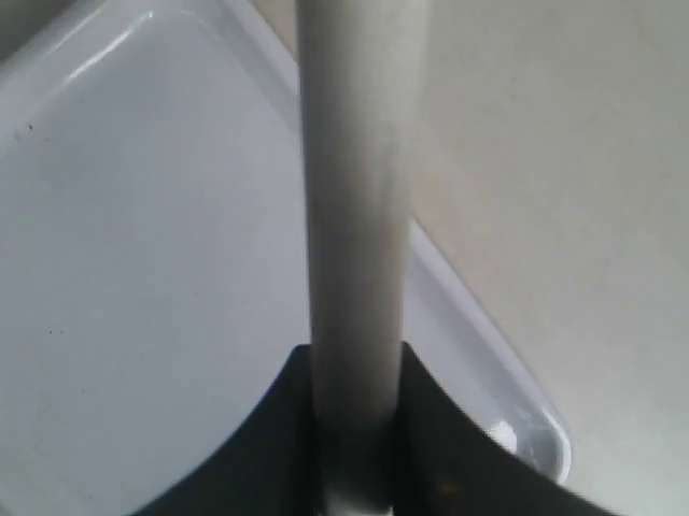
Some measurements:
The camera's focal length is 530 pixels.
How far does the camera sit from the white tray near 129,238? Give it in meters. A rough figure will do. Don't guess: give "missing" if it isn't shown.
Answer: 0.20m
